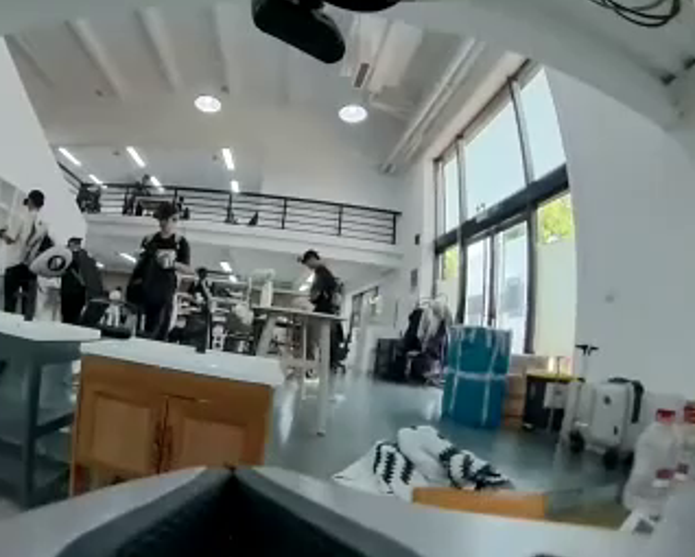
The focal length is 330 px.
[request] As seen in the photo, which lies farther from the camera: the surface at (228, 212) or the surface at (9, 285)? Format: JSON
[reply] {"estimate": "surface at (228, 212)"}
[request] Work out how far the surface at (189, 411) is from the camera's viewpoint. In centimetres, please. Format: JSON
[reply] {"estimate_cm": 77}
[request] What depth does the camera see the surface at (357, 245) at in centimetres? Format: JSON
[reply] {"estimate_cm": 712}
